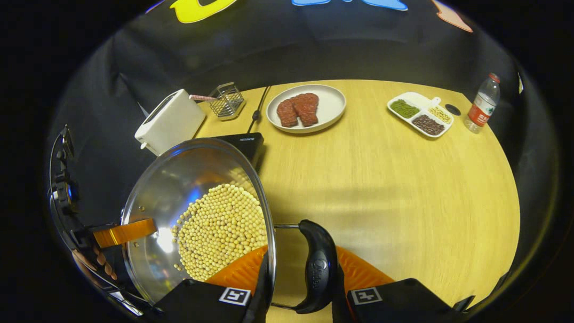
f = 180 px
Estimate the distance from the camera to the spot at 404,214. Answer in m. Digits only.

0.22

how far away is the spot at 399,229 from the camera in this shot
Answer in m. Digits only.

0.21

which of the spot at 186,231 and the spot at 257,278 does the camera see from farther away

spot at 186,231

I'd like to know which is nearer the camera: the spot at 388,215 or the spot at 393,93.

spot at 388,215

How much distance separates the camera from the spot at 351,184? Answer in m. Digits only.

0.29

